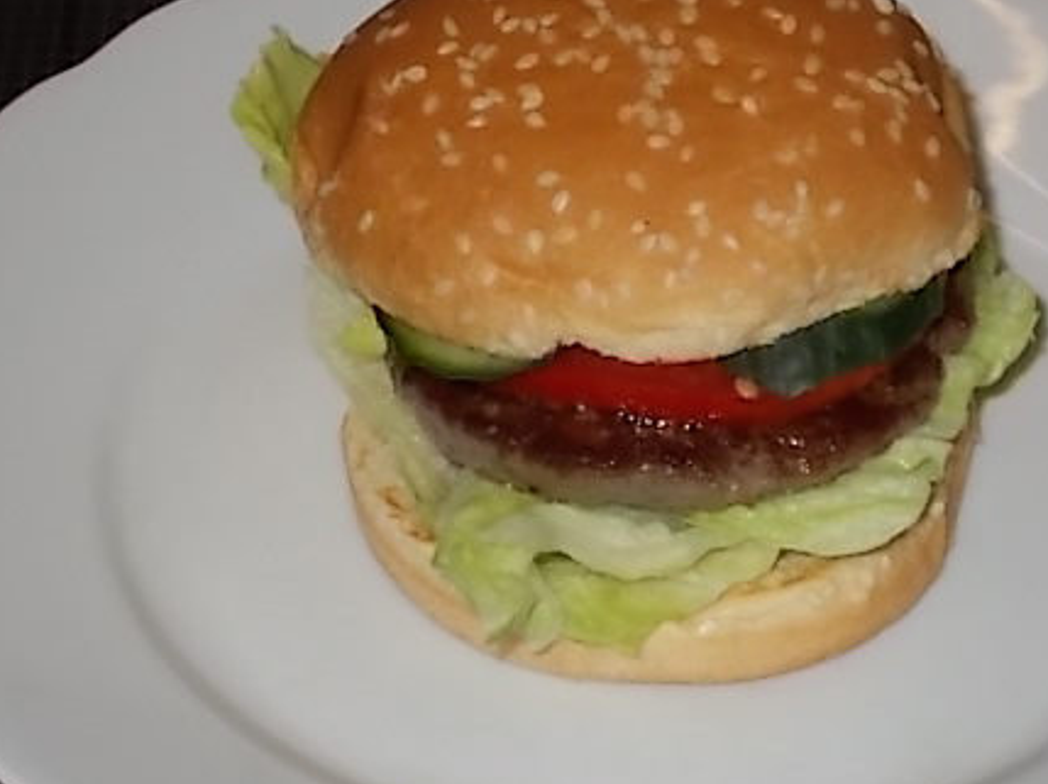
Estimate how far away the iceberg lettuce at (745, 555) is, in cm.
71.6
